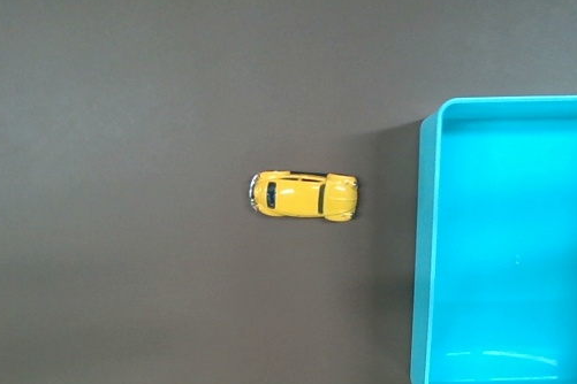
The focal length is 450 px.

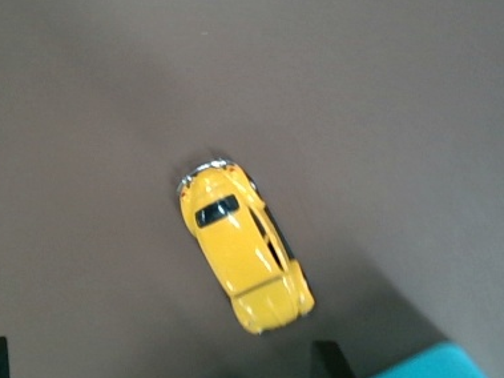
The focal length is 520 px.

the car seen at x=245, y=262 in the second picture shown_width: 45 millimetres
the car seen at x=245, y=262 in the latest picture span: 108 millimetres
